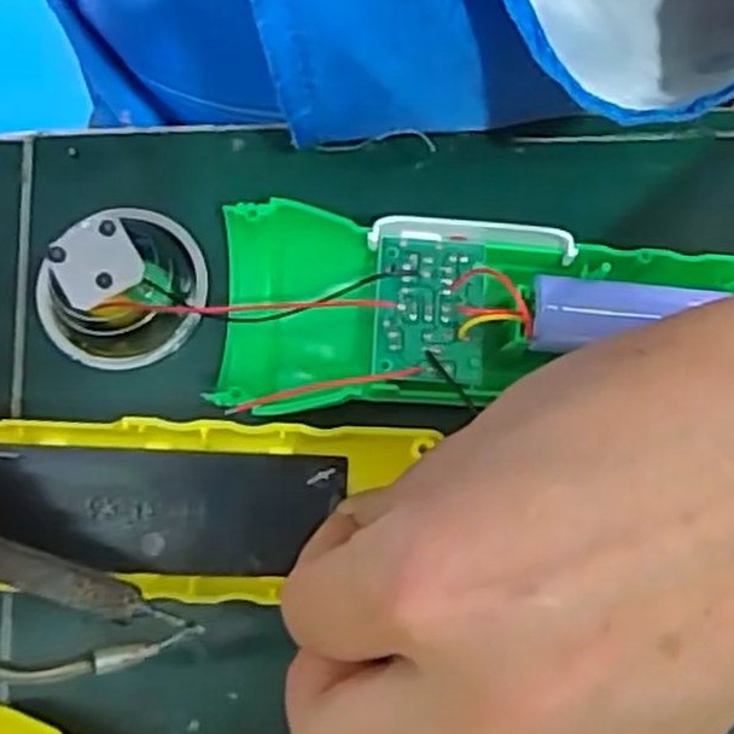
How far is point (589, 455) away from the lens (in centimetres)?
13.8

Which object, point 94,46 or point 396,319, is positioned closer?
point 396,319

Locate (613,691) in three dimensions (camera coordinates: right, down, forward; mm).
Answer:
(40, 53, 140)

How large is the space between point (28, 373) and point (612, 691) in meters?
0.17

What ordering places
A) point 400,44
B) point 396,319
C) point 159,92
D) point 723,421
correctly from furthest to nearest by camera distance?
point 159,92
point 396,319
point 400,44
point 723,421

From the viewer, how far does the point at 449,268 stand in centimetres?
21.5

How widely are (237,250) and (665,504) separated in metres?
0.14

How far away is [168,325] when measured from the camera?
23.8 cm

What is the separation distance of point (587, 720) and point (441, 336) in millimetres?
97

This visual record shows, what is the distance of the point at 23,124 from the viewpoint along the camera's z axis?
1142 mm

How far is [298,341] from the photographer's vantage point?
0.757 feet

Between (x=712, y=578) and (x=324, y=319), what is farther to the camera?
(x=324, y=319)

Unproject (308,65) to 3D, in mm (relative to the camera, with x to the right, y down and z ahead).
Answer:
(-12, -63, 191)

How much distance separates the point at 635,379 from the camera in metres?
0.14

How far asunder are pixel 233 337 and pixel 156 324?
21mm

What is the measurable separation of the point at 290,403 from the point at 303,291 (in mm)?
40

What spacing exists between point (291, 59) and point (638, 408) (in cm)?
10.4

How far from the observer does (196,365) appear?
235 millimetres

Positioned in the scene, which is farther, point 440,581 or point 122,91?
point 122,91

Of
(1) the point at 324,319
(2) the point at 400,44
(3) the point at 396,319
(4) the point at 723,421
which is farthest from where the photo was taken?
(1) the point at 324,319

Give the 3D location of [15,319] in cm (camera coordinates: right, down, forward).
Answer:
(-9.2, -1.2, 24.5)

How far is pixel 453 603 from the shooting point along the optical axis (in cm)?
13.4

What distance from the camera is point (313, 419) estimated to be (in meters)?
0.22
